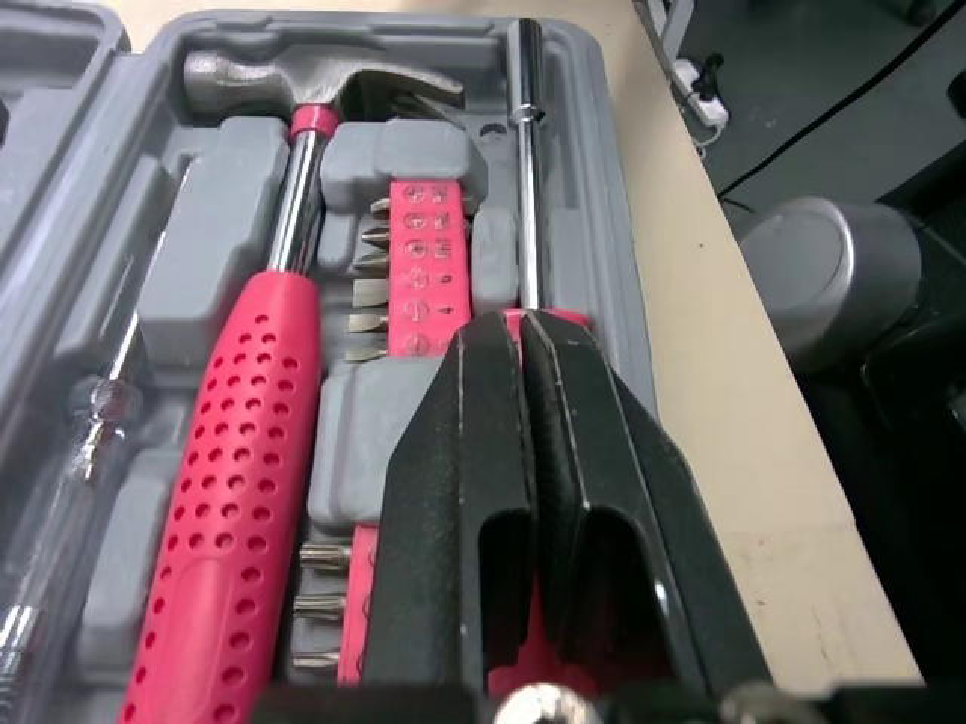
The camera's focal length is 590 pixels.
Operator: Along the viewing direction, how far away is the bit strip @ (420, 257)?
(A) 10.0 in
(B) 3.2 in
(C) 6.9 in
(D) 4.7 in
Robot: D
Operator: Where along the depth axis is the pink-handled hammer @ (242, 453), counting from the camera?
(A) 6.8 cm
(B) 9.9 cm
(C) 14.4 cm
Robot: B
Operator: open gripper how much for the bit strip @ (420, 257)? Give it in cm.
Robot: 1.6 cm
